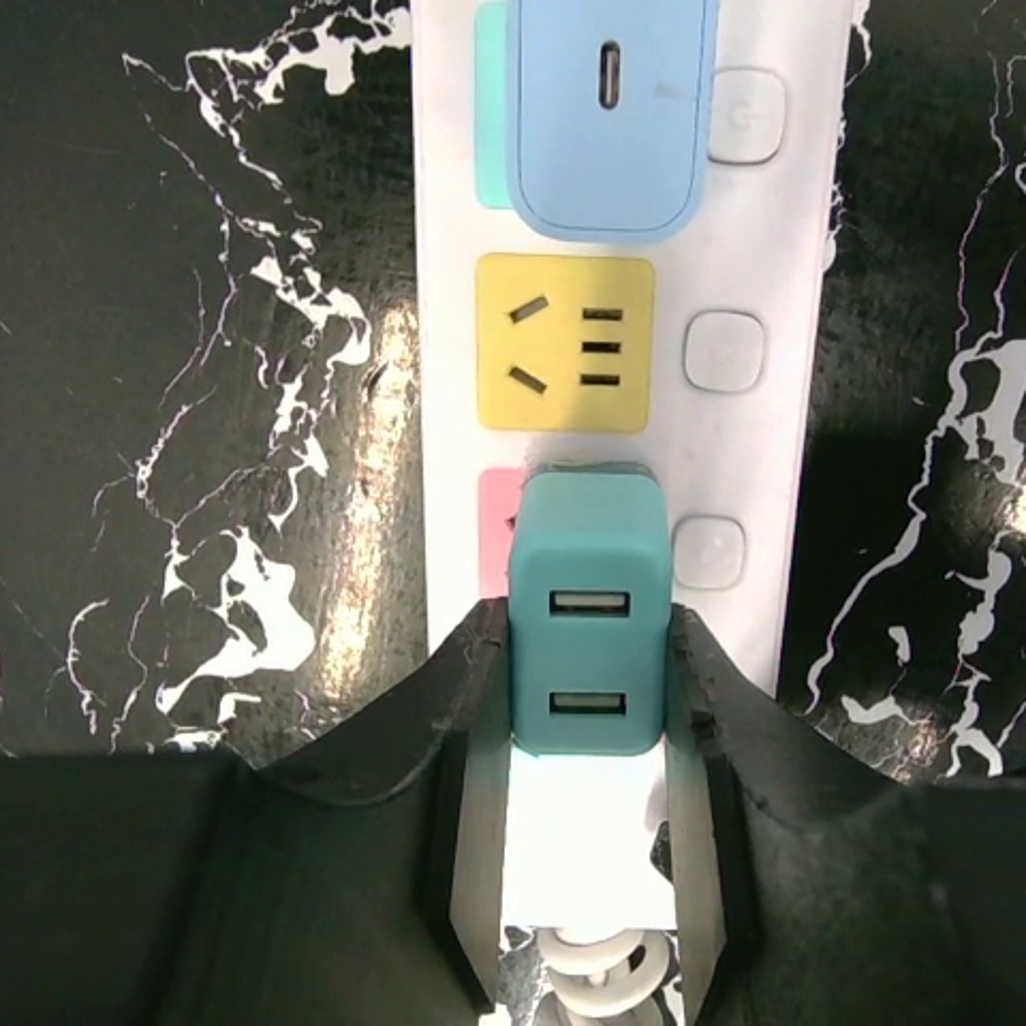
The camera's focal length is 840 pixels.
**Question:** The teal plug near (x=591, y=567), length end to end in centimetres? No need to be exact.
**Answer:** 5 cm

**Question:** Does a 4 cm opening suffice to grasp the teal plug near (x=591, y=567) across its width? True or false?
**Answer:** true

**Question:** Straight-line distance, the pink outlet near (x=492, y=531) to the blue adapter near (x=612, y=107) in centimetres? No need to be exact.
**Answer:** 8 cm

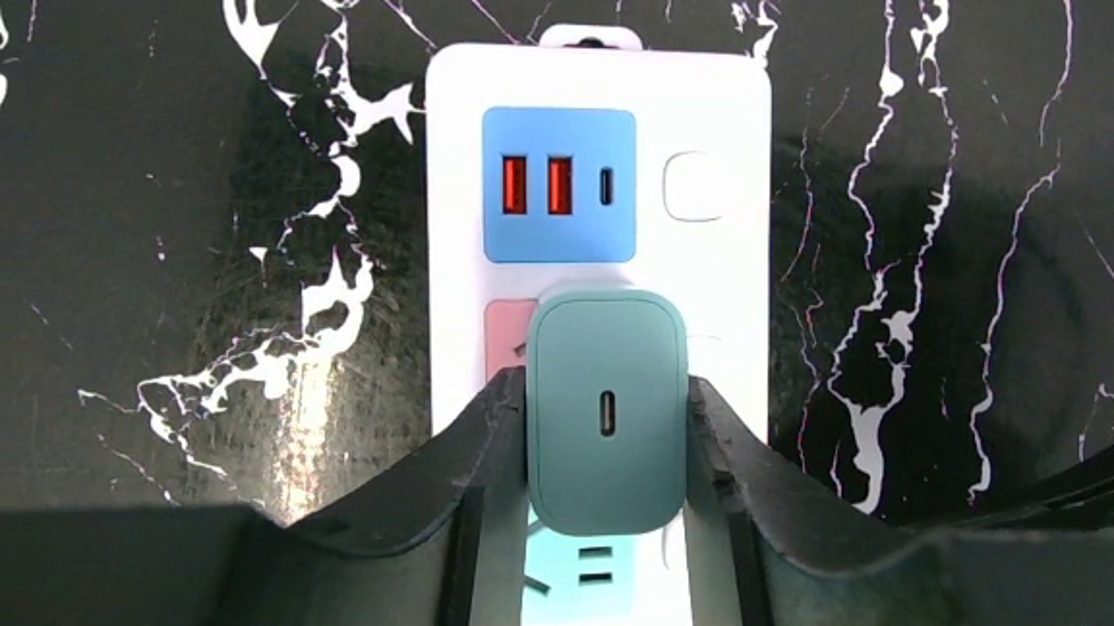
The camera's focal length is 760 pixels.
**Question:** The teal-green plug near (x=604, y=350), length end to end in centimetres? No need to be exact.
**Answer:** 4 cm

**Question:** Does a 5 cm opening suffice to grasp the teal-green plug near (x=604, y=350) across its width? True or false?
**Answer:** true

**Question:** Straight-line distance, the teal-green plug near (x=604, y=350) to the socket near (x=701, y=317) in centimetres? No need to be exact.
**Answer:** 5 cm

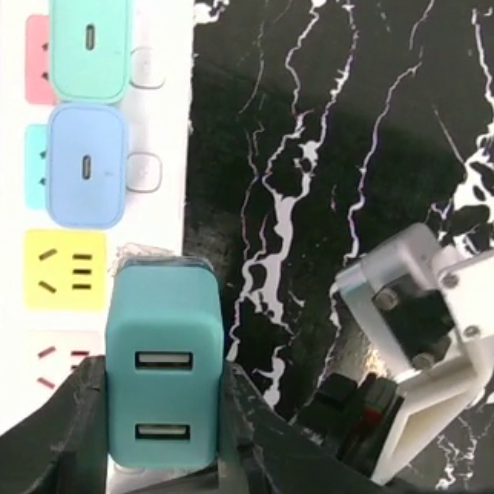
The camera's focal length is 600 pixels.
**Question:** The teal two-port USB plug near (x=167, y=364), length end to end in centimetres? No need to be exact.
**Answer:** 5 cm

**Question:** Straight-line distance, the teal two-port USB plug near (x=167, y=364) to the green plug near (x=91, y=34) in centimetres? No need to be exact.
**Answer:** 13 cm

